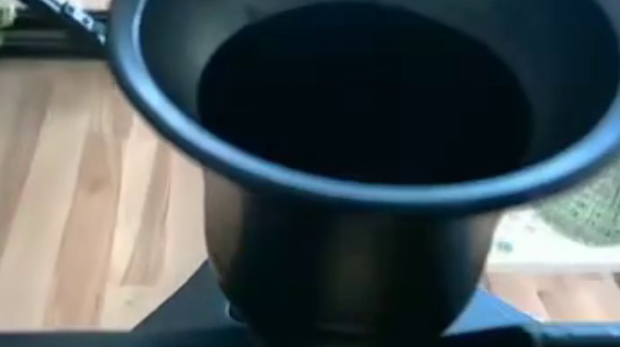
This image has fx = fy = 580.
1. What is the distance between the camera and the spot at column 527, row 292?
510 mm
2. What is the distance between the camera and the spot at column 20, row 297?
439 mm
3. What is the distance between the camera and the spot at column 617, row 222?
374 mm
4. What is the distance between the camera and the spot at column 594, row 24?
69 mm
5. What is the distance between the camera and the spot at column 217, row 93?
83 mm
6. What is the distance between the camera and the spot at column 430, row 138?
91 mm
